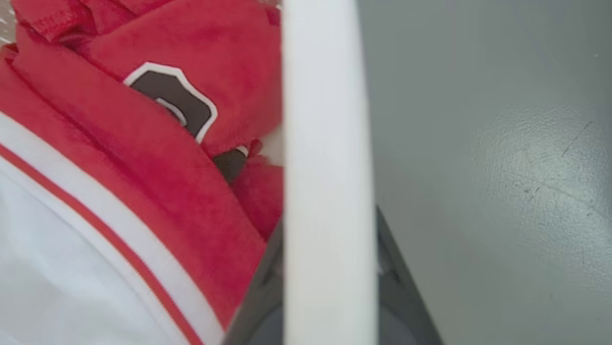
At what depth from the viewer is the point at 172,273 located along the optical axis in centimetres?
16.1

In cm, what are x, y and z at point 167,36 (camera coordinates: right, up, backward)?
(-5.2, 5.1, -18.1)

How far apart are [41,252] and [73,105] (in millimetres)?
53

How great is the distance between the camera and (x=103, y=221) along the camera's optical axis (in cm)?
16.2

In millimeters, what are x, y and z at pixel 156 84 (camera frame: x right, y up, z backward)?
(-56, 34, -184)

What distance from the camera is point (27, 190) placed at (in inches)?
6.50

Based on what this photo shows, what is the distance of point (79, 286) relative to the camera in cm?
16.1

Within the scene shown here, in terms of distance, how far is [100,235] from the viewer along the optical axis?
161mm

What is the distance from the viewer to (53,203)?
164 mm

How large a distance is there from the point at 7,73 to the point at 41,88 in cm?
1.7

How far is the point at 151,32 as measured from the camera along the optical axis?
181 millimetres

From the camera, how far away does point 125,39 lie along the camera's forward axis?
18.3cm

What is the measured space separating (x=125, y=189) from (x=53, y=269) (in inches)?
1.39

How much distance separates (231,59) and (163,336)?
102 millimetres

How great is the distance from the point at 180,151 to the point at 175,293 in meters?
0.050

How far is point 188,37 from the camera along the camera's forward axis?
7.11 inches

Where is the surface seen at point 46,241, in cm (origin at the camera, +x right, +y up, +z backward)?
(-8.8, -2.3, -16.3)
